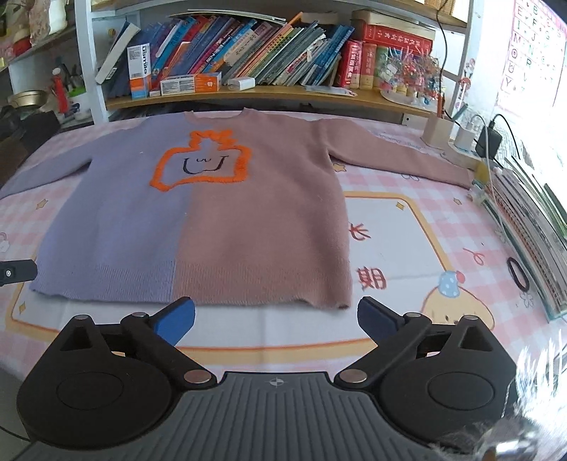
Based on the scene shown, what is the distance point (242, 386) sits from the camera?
5.3 centimetres

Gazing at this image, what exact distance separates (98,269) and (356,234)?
27.9 centimetres

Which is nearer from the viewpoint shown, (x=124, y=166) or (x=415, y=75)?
(x=124, y=166)

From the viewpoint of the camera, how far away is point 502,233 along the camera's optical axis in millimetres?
303

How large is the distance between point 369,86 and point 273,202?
58.4 centimetres

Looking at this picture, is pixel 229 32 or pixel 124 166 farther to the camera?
pixel 229 32

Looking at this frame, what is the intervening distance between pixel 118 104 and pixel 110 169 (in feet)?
1.097

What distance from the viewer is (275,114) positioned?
1.673ft

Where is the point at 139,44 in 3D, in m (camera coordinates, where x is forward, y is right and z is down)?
(0.481, -0.350, -0.495)

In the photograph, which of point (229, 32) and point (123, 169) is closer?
point (123, 169)

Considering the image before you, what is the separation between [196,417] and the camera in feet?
0.138

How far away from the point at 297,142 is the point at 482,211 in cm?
33.9

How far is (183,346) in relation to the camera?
0.620ft

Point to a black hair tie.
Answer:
[518,272]

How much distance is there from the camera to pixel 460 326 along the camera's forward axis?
0.072 meters

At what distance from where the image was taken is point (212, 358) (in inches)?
7.27

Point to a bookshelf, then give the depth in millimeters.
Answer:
[248,92], 555 millimeters

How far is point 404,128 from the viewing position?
556 millimetres

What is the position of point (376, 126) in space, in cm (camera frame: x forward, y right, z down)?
(53.9, 23.1, -25.2)
